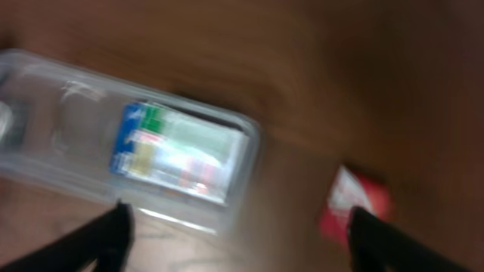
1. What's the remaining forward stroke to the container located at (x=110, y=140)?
0.260 m.
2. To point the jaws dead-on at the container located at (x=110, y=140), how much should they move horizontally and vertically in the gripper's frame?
0.199 m to the left and 0.091 m down.
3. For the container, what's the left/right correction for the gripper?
0.199 m to the left.
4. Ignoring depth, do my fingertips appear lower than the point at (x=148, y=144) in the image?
Yes.
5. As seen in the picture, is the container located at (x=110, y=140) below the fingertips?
No.
